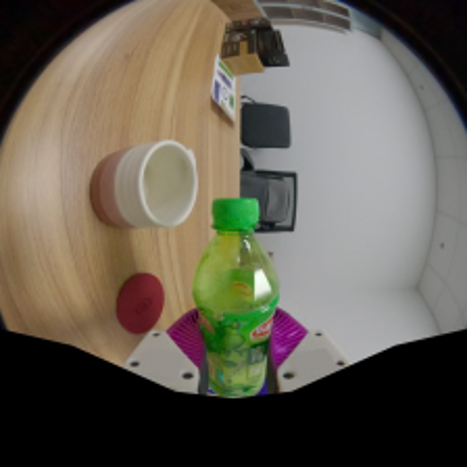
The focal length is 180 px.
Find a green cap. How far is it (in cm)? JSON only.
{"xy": [236, 211], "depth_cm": 9.5}
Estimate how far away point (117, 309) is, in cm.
16.8
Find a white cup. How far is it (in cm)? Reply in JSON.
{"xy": [151, 182], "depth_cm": 18.6}
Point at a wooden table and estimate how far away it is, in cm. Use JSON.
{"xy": [115, 105], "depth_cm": 12.6}
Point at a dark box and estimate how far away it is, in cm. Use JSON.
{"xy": [274, 199], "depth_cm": 106.1}
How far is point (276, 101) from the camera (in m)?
1.27
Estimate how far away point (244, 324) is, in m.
0.09
